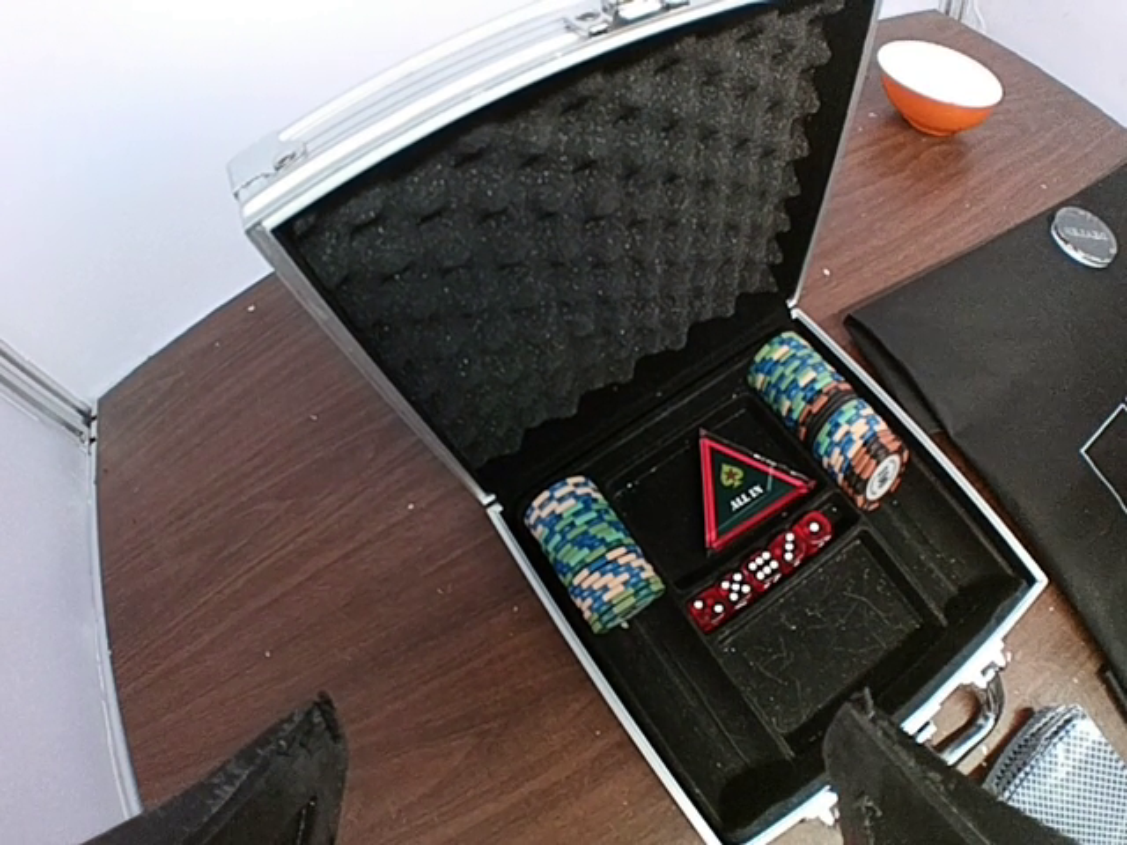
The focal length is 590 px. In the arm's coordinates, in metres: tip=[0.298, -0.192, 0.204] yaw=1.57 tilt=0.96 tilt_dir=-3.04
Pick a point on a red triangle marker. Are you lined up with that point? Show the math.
Red triangle marker: at (749, 488)
Spot straight below the gripper: (648, 744)
Error right in the picture ≈ 0.056 m
Error up in the picture ≈ 0.125 m
Picture right, in the arm's axes = (cos(yaw), sin(yaw)) = (cos(1.57), sin(1.57)) = (0.001, 1.000)
Picture up, in the arm's axes = (-sin(yaw), cos(yaw)) = (-1.000, 0.001)
Move = error right · picture right + error up · picture up = 0.056 · (0.001, 1.000) + 0.125 · (-1.000, 0.001) = (-0.125, 0.056) m
New position = tip + move = (0.298, -0.192) + (-0.125, 0.056) = (0.173, -0.136) m
Length of the move = √((-0.125)² + 0.056²) = 0.137 m
Lined up (within 0.02 m)? 0.137 ≥ 0.02, so no
